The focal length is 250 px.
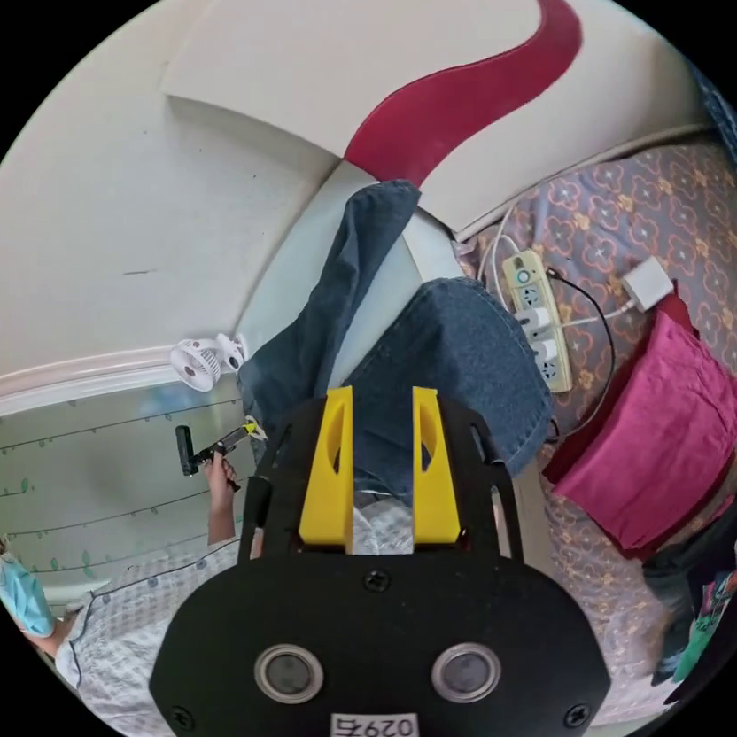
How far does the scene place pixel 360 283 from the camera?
37.1cm

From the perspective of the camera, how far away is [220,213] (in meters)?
0.45

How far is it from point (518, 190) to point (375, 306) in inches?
16.90

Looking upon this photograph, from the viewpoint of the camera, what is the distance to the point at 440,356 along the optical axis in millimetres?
313

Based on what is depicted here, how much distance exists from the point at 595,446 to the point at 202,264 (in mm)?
1005

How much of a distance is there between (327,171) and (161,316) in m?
0.71

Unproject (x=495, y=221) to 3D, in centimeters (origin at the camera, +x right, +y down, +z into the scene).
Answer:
(29.8, -35.6, 49.3)

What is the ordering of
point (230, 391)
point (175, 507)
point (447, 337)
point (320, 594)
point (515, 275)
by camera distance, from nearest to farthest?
point (320, 594) < point (447, 337) < point (515, 275) < point (175, 507) < point (230, 391)

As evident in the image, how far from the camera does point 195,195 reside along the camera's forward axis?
1.219ft

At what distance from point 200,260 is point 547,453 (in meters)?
0.99

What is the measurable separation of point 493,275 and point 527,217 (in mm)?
151

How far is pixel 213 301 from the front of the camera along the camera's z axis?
0.75 m

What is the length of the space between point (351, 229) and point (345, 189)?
6.83 inches

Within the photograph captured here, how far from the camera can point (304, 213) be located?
1.735ft

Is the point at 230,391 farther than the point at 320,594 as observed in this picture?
Yes

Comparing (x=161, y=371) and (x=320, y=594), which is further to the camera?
(x=161, y=371)

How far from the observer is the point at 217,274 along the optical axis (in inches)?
25.23

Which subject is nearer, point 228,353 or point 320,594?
point 320,594

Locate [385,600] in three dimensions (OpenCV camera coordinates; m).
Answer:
(0.003, 0.047, 0.037)

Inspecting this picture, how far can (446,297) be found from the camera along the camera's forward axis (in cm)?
31.3

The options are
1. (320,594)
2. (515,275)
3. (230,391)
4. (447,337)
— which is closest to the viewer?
(320,594)

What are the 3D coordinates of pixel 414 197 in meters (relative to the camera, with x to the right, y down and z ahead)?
(0.066, -0.258, 0.324)

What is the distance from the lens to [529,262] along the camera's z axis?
0.40 metres
